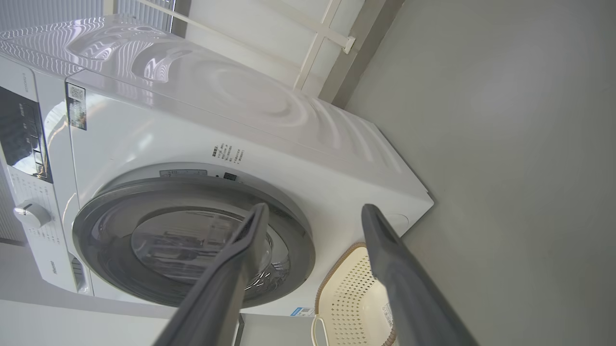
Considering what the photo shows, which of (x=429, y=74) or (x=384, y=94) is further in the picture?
(x=384, y=94)

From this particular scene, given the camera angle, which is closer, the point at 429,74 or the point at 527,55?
the point at 527,55

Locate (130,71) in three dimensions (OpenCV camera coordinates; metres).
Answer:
(-0.297, -0.205, 0.386)

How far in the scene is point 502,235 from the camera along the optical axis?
0.43 metres

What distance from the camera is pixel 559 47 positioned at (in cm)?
41.0

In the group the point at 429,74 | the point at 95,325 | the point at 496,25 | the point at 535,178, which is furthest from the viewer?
the point at 95,325

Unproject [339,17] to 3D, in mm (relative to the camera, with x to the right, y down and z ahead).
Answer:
(163, -909, 1199)

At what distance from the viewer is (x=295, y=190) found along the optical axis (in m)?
0.47

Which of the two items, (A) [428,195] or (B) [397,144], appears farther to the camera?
(B) [397,144]

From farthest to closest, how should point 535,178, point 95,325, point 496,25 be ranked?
point 95,325
point 496,25
point 535,178

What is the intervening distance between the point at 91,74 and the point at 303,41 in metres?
1.09

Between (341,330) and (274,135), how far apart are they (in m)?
0.56

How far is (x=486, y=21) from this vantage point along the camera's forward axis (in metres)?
0.57

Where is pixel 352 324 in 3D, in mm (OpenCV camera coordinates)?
(133, 385, 686)

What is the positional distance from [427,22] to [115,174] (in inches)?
39.89

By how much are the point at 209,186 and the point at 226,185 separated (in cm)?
2.7

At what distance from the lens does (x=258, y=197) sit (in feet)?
1.32

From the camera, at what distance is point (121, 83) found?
1.150 feet

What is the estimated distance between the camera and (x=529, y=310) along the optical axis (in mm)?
362

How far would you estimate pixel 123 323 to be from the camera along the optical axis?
1372mm

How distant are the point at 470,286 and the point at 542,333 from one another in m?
0.13

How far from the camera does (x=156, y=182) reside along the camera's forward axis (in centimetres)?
36.8

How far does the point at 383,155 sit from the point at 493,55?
341 mm
